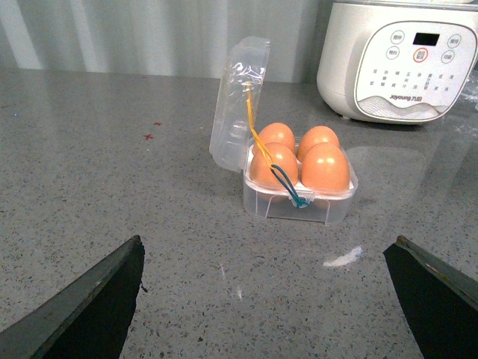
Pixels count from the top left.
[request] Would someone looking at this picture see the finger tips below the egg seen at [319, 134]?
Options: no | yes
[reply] yes
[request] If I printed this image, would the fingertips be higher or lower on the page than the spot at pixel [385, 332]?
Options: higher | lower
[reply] higher
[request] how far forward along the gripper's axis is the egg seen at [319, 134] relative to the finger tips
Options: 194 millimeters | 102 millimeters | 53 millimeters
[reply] 194 millimeters
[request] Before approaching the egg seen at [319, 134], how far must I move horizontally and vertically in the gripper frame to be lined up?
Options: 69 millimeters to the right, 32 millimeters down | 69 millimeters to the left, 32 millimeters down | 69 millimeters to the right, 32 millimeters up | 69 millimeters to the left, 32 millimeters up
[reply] 69 millimeters to the right, 32 millimeters down
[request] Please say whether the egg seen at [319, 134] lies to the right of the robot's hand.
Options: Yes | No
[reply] Yes
